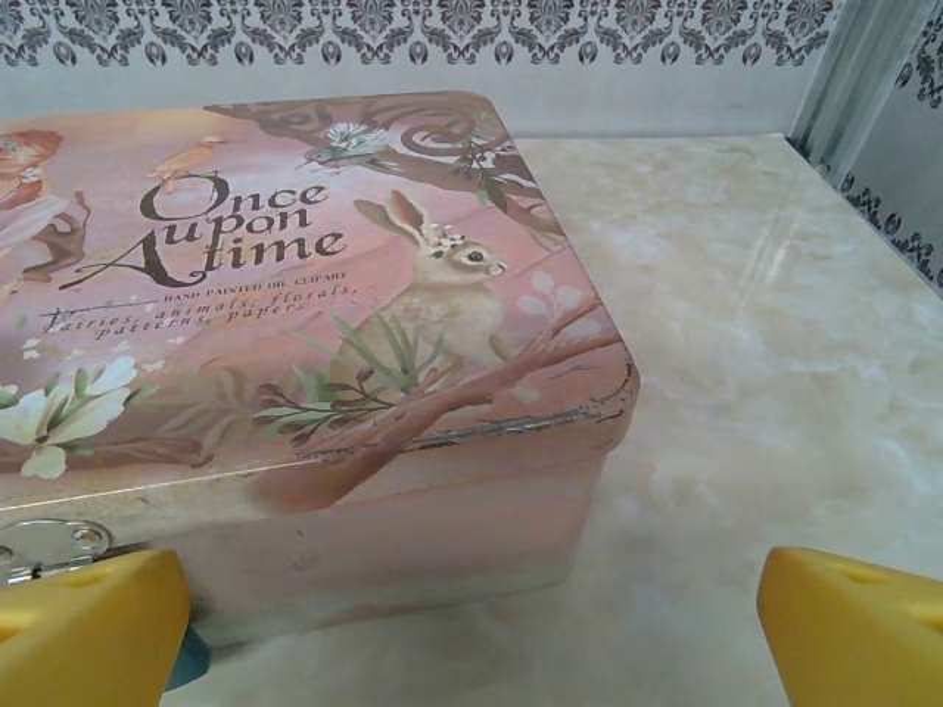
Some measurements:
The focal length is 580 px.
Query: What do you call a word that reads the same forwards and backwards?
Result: A palindrome
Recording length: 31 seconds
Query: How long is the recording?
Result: 31 seconds
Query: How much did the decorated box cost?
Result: I can't tell its price from the photo.
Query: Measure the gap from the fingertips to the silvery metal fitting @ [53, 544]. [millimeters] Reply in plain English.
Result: The gap is 83 mm.
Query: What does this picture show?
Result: It shows a pink, illustrated storybook-style tin box on a marble-patterned surface, with two yellow gripper fingers at the bottom edge.
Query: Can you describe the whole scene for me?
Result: A pink box painted with a rabbit, birds, flowers and branches sits on a glossy cream surface with a marbled look. Behind it is a pale wall with a dark ornamental border, and two yellow gripper fingers reach in from the lower corners.
